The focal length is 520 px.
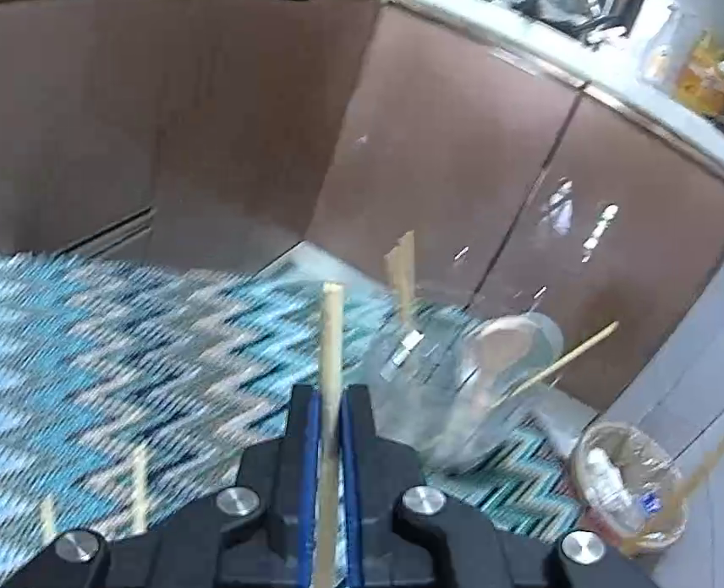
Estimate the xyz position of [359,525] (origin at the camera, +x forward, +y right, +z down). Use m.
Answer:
(0.082, 0.000, 0.040)

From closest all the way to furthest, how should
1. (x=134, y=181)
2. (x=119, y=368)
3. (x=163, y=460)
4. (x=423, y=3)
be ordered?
(x=163, y=460) < (x=119, y=368) < (x=134, y=181) < (x=423, y=3)

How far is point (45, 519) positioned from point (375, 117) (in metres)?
1.013

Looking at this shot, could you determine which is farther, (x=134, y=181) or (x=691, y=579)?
(x=691, y=579)

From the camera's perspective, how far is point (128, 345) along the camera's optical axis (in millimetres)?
429

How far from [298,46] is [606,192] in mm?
668

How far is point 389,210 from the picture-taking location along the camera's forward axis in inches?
47.13

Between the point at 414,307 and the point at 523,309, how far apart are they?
838 millimetres

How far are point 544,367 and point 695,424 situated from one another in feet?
2.605

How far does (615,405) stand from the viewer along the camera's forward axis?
1.152 m

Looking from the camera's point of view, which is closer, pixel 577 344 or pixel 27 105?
pixel 27 105

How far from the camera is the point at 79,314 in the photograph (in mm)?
432

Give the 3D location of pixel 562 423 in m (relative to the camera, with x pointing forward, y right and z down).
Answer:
(1.166, 0.487, 0.317)

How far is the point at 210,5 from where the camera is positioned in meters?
0.534

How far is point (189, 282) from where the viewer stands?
51.3 centimetres

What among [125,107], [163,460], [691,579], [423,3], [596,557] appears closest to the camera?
[596,557]

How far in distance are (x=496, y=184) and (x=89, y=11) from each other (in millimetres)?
868

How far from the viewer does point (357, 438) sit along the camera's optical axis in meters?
0.105

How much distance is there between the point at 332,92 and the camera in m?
0.999

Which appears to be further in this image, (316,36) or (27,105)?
(316,36)

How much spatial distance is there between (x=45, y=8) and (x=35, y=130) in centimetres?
12.4

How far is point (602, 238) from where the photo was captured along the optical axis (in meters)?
1.018

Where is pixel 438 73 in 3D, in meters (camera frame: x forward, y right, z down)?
(1.000, 0.163, -0.455)
